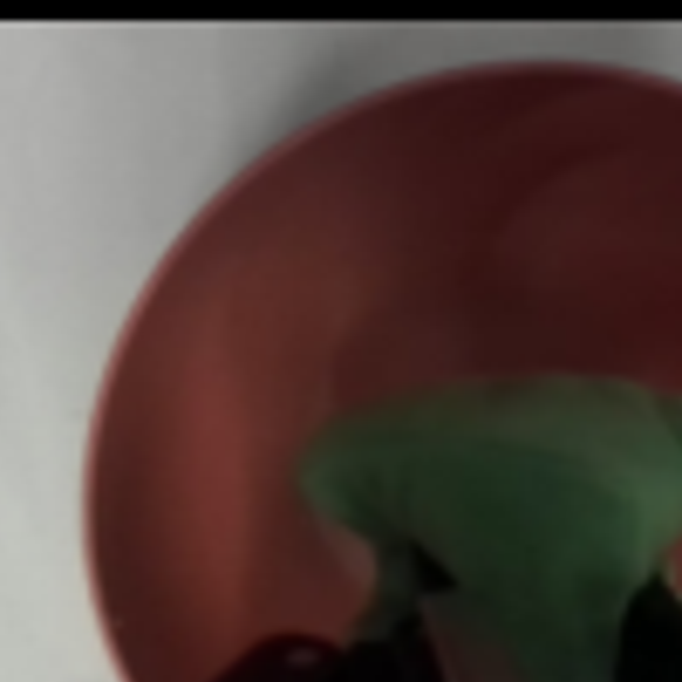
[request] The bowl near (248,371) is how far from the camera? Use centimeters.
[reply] Approximately 19.3 cm.
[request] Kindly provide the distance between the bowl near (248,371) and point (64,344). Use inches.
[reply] Approximately 2.1 in.
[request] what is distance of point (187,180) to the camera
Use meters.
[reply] Approximately 0.211 m.
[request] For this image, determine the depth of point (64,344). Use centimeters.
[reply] Approximately 21.3 cm.
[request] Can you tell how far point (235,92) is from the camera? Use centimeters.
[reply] Approximately 21.0 cm.
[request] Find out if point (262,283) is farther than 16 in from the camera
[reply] No.
